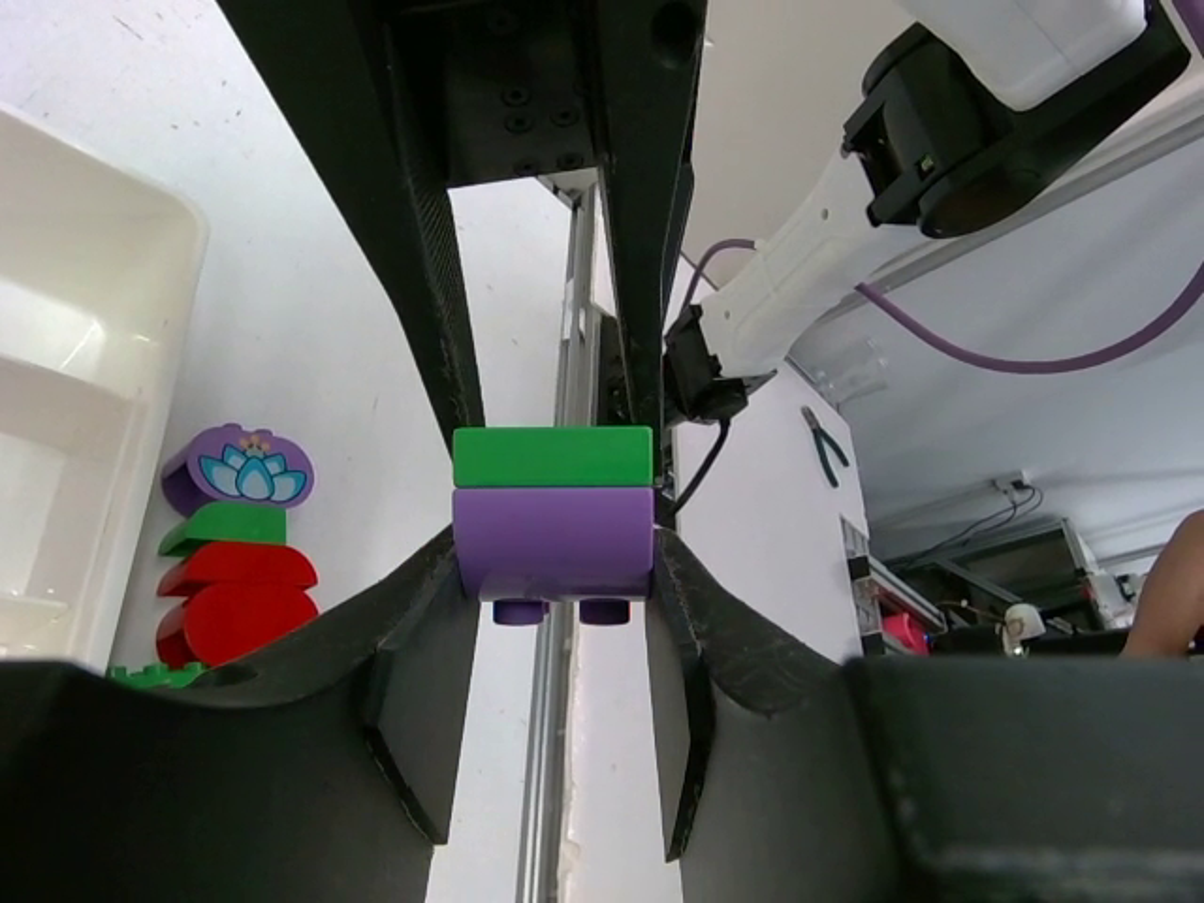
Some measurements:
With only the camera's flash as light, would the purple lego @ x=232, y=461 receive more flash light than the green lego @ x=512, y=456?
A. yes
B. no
B. no
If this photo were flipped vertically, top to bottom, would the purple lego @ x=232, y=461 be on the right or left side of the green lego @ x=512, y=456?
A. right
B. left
B. left
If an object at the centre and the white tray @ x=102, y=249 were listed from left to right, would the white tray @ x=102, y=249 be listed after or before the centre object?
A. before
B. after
A. before
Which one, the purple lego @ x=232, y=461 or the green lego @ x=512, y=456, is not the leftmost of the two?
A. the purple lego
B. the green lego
B. the green lego
